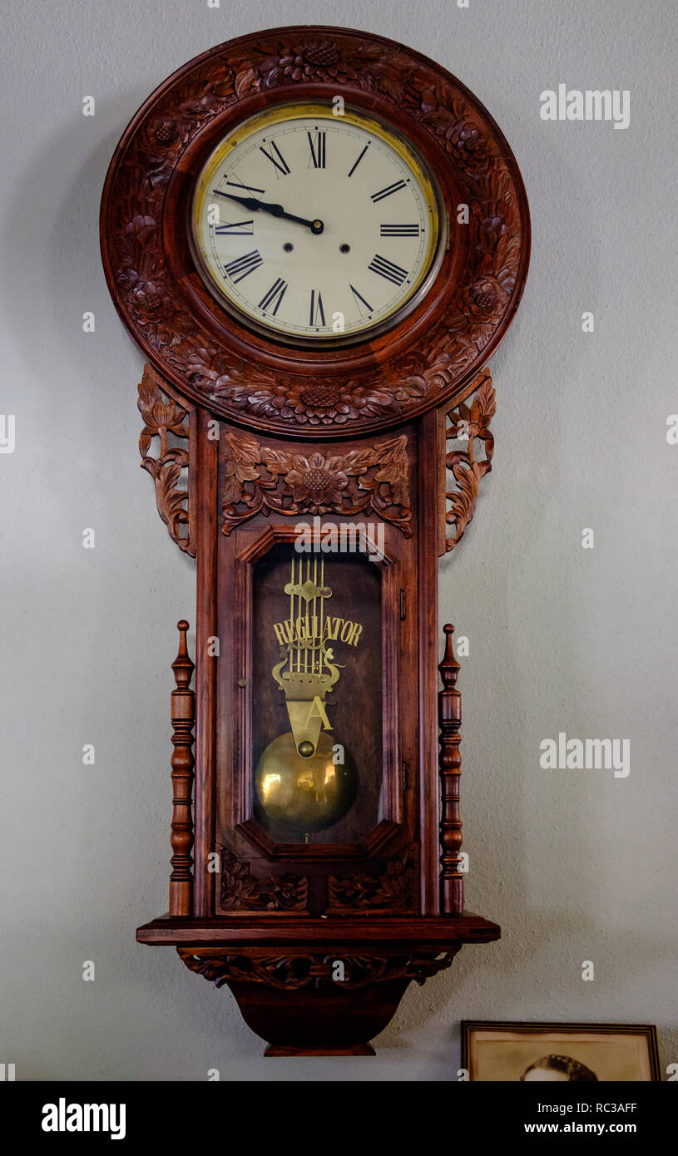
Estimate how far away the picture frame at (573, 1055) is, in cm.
150.3
